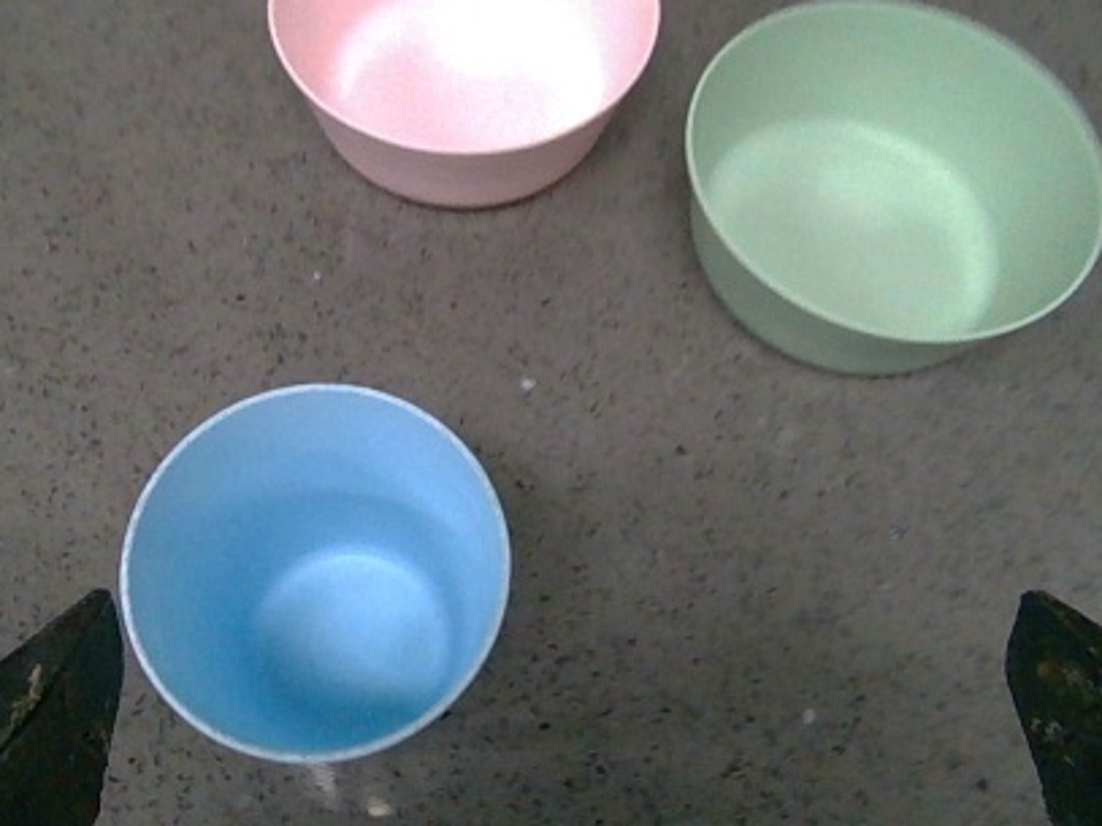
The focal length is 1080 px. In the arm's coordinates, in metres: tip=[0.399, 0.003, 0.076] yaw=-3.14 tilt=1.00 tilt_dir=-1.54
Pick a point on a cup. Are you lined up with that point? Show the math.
Cup: pixel (312, 570)
Spot straight below the gripper: (520, 817)
Offset right in the image ≈ -0.055 m
Offset up in the image ≈ 0.061 m
Image right, in the arm's axes = (cos(yaw), sin(yaw)) = (cos(-3.14), sin(-3.14)) = (-1.000, -0.002)
Image up, in the arm's axes = (-sin(yaw), cos(yaw)) = (0.002, -1.000)
Move = offset right · image right + offset up · image up = -0.055 · (-1.000, -0.002) + 0.061 · (0.002, -1.000) = (0.055, -0.061) m
Goal = tip + move = (0.399, 0.003) + (0.055, -0.061) = (0.454, -0.058) m
Distance to move = √(0.055² + (-0.061)²) = 0.082 m
Lined up (within 0.02 m)? 0.082 ≥ 0.02, so no
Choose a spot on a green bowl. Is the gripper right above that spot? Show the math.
Green bowl: pixel (902, 182)
Spot straight below the gripper: (520, 817)
Offset right in the image ≈ 0.127 m
Offset up in the image ≈ 0.193 m
Image right, in the arm's axes = (cos(yaw), sin(yaw)) = (cos(-3.14), sin(-3.14)) = (-1.000, -0.002)
Image up, in the arm's axes = (-sin(yaw), cos(yaw)) = (0.002, -1.000)
Move = offset right · image right + offset up · image up = 0.127 · (-1.000, -0.002) + 0.193 · (0.002, -1.000) = (-0.127, -0.193) m
Goal = tip + move = (0.399, 0.003) + (-0.127, -0.193) = (0.272, -0.190) m
Distance to move = √((-0.127)² + (-0.193)²) = 0.231 m
Lined up (within 0.02 m)? 0.231 ≥ 0.02, so no
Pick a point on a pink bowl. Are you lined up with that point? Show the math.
Pink bowl: pixel (464, 12)
Spot straight below the gripper: (520, 817)
Offset right in the image ≈ -0.016 m
Offset up in the image ≈ 0.264 m
Image right, in the arm's axes = (cos(yaw), sin(yaw)) = (cos(-3.14), sin(-3.14)) = (-1.000, -0.002)
Image up, in the arm's axes = (-sin(yaw), cos(yaw)) = (0.002, -1.000)
Move = offset right · image right + offset up · image up = -0.016 · (-1.000, -0.002) + 0.264 · (0.002, -1.000) = (0.017, -0.264) m
Goal = tip + move = (0.399, 0.003) + (0.017, -0.264) = (0.416, -0.261) m
Distance to move = √(0.017² + (-0.264)²) = 0.265 m
Lined up (within 0.02 m)? 0.265 ≥ 0.02, so no
